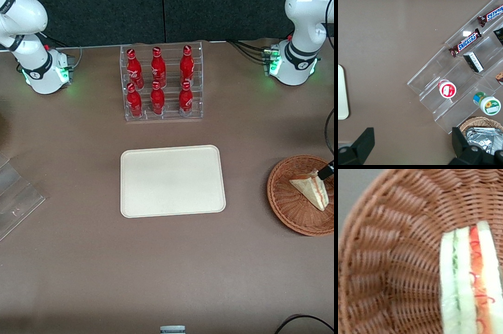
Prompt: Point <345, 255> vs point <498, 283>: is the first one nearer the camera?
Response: No

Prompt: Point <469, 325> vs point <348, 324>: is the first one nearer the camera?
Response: Yes

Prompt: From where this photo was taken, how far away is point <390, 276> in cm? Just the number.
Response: 33.8

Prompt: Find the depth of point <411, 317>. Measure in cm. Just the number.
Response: 33.6

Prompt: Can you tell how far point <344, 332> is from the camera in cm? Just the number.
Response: 31.0

